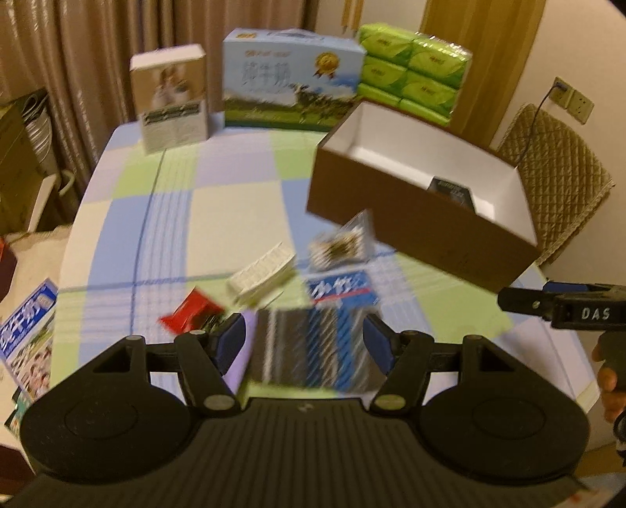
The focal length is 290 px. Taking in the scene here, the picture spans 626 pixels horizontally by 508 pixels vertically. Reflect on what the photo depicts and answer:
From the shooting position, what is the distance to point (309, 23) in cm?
112.2

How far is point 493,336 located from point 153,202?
1.827 ft

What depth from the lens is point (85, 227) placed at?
36.7cm

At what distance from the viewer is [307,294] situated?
0.329 meters

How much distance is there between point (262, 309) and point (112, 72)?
1.436 metres

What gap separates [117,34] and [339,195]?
1339 millimetres

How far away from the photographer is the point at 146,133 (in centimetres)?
46.1

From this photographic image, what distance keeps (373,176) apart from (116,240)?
37.1cm

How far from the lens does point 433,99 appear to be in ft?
1.895

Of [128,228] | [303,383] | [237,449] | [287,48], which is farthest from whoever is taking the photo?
[287,48]

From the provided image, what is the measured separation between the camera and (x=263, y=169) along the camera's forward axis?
50.2cm

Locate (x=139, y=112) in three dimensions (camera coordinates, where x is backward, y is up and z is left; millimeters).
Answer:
(-421, 248, 300)

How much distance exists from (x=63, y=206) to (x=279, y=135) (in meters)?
1.250

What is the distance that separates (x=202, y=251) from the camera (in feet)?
1.238

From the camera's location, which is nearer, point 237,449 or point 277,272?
point 237,449

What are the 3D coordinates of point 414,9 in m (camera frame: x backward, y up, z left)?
(-0.537, 0.639, -0.285)

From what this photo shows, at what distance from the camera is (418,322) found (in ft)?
1.151

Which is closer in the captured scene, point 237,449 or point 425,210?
point 237,449

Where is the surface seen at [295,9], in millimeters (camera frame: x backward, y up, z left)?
(-1041, 1148, 55)

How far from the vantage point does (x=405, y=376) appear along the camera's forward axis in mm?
72

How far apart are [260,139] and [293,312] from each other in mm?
408

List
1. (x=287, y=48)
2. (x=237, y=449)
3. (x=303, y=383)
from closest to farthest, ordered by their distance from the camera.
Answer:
(x=237, y=449)
(x=303, y=383)
(x=287, y=48)

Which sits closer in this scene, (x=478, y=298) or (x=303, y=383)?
(x=303, y=383)
